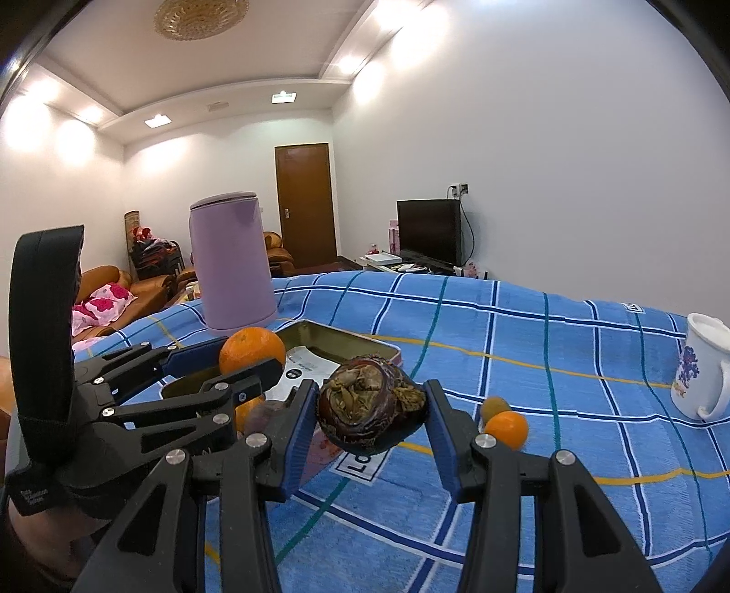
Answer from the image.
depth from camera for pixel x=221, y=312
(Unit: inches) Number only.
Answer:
16.3
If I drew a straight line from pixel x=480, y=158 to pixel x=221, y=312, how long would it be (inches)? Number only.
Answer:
67.1
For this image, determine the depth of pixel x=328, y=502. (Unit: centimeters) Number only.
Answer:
15.9
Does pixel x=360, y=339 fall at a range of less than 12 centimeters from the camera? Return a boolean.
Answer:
false
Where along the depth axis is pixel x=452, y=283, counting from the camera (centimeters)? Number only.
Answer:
40.7
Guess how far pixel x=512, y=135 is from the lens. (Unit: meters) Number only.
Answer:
1.176
